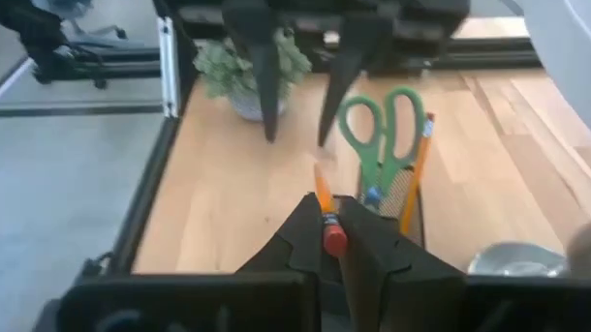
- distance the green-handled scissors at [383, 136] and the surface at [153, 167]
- About 31.2 cm.
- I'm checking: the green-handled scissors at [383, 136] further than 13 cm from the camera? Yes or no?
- Yes.
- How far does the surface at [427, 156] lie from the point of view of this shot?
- About 43.1 cm.
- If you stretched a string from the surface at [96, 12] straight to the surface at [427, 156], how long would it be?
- About 275.0 cm.
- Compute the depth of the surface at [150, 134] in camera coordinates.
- About 163.0 cm.
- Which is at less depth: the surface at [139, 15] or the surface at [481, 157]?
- The surface at [481, 157].
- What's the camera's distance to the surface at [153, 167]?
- About 43.2 cm.
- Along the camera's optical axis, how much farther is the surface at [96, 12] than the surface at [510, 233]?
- About 196.4 cm.
